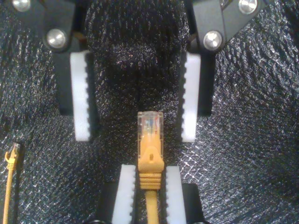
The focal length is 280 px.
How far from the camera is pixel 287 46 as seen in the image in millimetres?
407

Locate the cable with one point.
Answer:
(149, 145)

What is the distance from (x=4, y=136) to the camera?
0.410m

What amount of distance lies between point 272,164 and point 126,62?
250mm

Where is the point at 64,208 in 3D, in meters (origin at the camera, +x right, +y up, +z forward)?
(-0.123, -0.135, 0.398)

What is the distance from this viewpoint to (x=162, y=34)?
413 millimetres

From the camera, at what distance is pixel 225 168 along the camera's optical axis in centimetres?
39.6

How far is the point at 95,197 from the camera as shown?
397mm

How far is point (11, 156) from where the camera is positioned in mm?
404

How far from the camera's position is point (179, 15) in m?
0.414

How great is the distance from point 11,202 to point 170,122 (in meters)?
0.251

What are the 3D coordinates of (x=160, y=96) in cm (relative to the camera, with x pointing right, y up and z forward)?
(1.1, 2.0, 40.6)

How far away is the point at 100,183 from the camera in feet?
1.309

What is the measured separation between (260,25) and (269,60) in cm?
5.3

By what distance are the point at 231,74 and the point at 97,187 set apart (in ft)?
0.811
